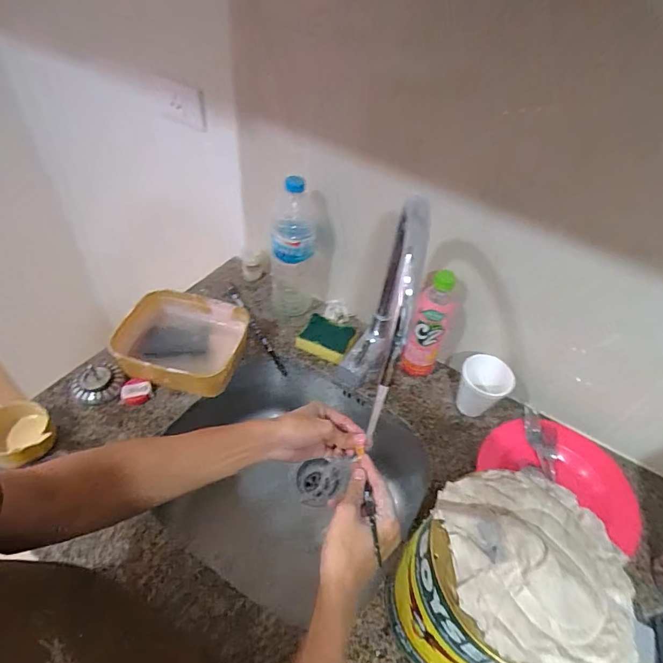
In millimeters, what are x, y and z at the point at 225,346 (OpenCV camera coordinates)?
(-179, 26, 724)

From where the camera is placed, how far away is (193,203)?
1.02 m

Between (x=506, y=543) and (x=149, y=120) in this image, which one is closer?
(x=506, y=543)

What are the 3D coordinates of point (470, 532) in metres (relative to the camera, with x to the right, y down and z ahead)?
(0.121, 0.175, 0.373)

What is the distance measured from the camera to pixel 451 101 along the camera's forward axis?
84.7 centimetres

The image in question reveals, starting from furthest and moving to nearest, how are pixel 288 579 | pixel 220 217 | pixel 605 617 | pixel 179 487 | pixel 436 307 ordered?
pixel 220 217 > pixel 288 579 > pixel 436 307 > pixel 179 487 > pixel 605 617

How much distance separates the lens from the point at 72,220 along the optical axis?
3.720 feet

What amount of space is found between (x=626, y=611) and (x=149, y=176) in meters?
1.10

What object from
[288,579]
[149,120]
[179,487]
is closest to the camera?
[179,487]

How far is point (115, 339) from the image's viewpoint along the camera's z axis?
755 mm

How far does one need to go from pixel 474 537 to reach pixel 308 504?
1.479ft

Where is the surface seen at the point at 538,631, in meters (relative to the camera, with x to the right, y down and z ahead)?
(0.162, 0.234, 0.335)

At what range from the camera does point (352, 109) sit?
875 millimetres

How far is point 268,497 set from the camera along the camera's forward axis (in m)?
0.78

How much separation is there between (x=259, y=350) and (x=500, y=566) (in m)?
0.52

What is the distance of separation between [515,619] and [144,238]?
1.13 metres

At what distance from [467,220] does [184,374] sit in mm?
468

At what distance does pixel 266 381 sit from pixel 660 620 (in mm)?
652

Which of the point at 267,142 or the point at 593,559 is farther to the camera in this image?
the point at 267,142

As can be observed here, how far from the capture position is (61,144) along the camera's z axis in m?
1.02

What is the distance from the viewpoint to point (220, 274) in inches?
35.92

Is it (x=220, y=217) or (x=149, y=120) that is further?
(x=220, y=217)

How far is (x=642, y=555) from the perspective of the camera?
58.2 centimetres
